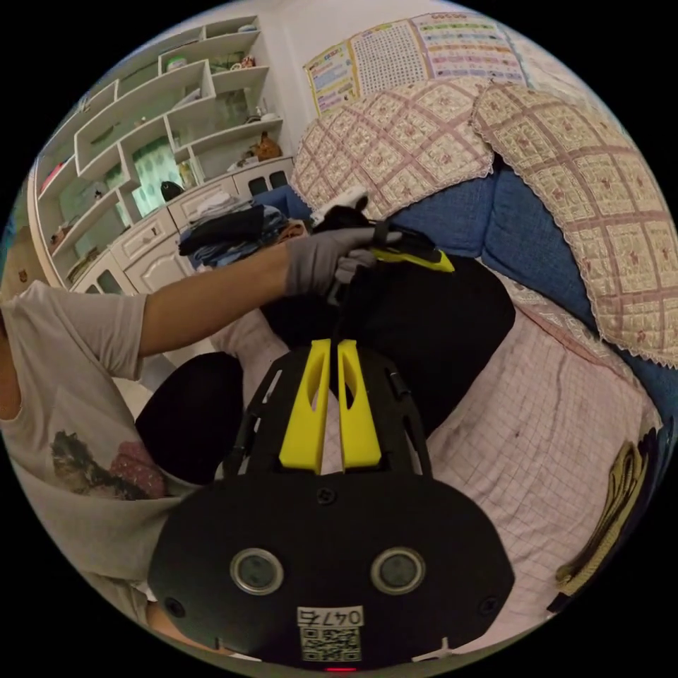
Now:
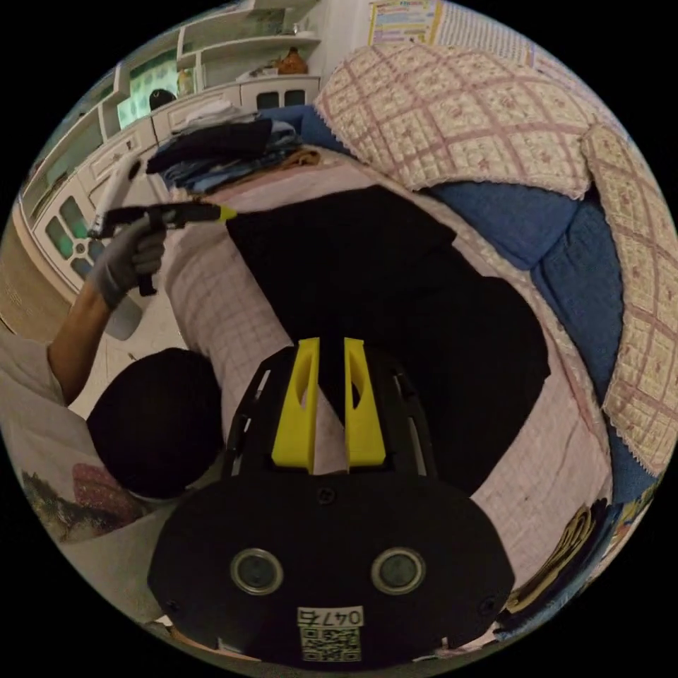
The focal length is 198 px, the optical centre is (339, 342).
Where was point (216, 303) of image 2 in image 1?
[240, 328]
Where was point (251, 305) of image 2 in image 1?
[261, 324]
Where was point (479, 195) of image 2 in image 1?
[412, 216]
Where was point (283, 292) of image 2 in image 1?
[279, 313]
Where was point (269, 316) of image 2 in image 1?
[271, 327]
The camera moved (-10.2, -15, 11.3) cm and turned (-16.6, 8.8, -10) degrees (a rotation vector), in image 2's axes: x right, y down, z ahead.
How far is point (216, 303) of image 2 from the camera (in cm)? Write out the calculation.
Match in image 1: (240, 328)
Lens distortion: too large to triangulate
Estimated depth ≈ 27.5 cm
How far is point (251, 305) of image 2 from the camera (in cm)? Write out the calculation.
Match in image 1: (261, 324)
Lens distortion: small
Without the rotation = (261, 324) rotated by (16.6, -8.8, 10) degrees = (225, 240)
Parallax in y = 240 - 305 = -65 px
Pixels from centre = 240 - 342 = -102 px
Depth = (focal length × move down - pixels from centre × move ahead) / parallax = (198 × (-15) - (-102) × 11.3) / (-65) = (-2970 - (-1152.6)) / (-65) = -1817.4 / (-65) = 28.0 cm
